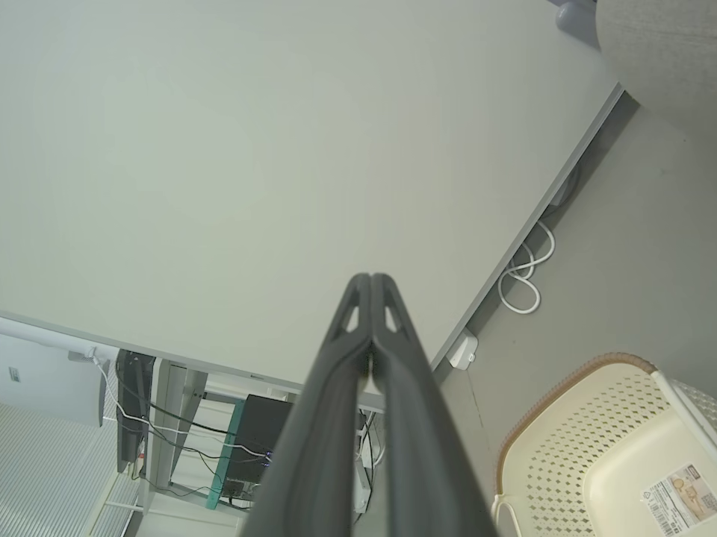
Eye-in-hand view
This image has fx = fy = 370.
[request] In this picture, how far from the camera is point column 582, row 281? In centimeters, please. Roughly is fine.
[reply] 66
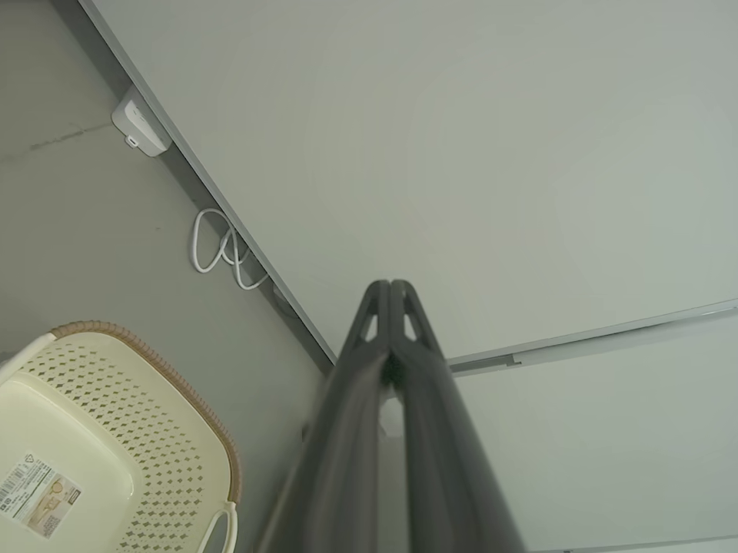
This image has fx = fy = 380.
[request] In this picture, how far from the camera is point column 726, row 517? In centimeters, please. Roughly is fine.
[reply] 114
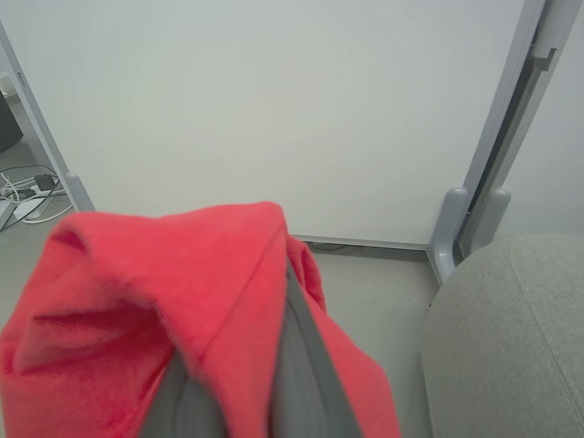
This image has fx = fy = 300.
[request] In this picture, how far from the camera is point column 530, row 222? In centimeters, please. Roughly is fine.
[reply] 70
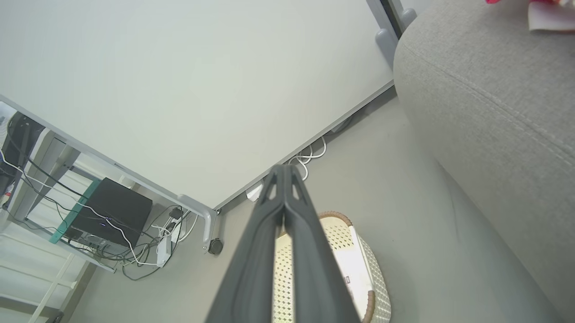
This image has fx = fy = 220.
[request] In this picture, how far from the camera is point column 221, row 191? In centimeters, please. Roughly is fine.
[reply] 96
